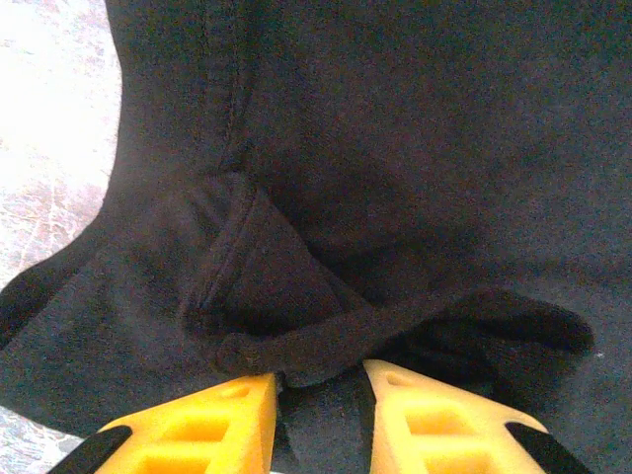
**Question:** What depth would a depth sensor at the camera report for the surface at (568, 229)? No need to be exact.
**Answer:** 113 mm

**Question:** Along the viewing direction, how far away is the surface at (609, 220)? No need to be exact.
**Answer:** 111 mm

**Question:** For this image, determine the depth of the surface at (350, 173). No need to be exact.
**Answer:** 113 mm

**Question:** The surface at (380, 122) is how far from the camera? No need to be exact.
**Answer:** 110 mm

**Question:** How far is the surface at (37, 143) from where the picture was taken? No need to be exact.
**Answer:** 121 mm

